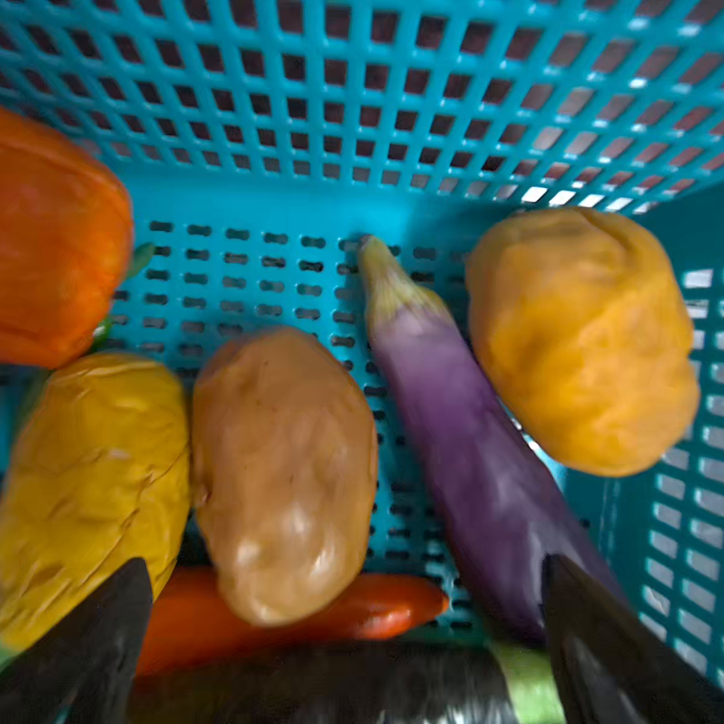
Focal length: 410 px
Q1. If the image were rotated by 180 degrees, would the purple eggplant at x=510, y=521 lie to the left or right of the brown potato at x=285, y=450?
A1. left

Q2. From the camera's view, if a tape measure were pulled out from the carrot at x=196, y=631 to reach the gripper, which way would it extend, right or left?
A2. right

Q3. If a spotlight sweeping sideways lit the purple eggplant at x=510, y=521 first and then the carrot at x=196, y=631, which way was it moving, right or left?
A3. left

